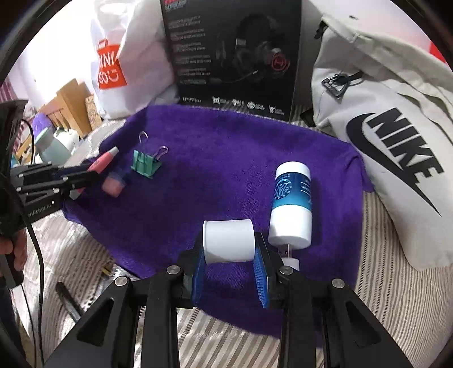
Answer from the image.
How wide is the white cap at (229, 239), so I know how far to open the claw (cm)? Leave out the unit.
3.1
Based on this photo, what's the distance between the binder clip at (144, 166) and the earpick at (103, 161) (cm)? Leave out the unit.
5.7
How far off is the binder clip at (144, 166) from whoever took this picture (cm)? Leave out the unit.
19.8
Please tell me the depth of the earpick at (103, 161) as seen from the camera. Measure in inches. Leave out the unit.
6.9
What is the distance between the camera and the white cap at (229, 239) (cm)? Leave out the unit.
10.3
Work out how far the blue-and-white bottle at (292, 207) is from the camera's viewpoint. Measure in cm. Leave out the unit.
13.0
